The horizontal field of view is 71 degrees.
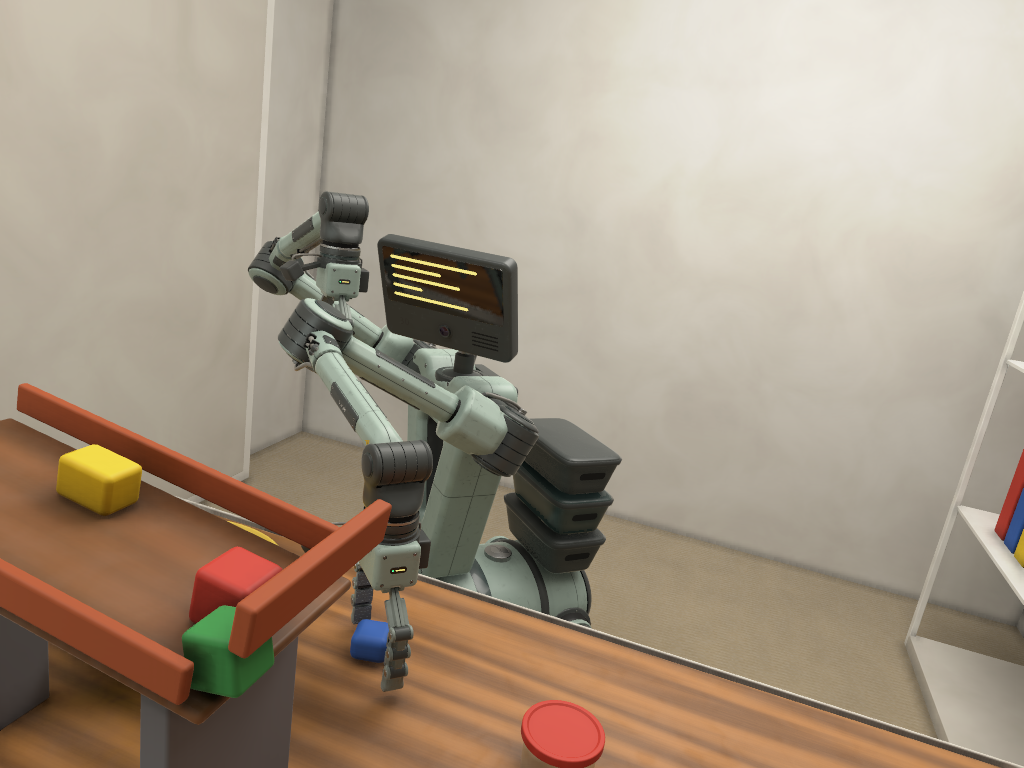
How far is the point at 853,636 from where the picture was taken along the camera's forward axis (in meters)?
2.550

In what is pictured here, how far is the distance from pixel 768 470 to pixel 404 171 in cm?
200.4

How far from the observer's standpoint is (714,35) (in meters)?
2.685

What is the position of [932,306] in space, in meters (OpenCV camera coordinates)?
(1.540, -0.284, 2.649)

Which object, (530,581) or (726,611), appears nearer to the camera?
(530,581)

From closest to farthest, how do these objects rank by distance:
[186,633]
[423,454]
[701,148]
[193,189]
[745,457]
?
[186,633] < [423,454] < [193,189] < [701,148] < [745,457]

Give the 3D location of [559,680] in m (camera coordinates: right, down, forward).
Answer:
(0.058, 0.361, 0.880)

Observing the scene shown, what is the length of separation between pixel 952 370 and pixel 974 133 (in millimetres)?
834

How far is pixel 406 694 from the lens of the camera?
0.817 m

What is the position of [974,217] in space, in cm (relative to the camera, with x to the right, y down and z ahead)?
(163.0, -58.7, 255.0)

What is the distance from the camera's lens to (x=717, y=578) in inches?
110.58

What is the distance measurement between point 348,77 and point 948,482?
9.718 feet

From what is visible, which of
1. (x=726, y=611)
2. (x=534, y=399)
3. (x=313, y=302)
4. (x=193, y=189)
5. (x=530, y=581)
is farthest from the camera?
(x=534, y=399)

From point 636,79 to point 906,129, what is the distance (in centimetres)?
98.5

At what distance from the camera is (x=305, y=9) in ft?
9.679

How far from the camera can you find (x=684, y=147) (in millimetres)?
2799

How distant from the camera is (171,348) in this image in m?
2.441

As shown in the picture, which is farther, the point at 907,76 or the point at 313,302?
the point at 907,76

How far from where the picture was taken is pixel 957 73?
2477mm

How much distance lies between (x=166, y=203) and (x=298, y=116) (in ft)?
3.211

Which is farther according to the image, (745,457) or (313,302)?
(745,457)

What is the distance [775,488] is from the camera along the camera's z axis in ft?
9.730

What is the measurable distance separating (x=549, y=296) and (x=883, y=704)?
1885mm
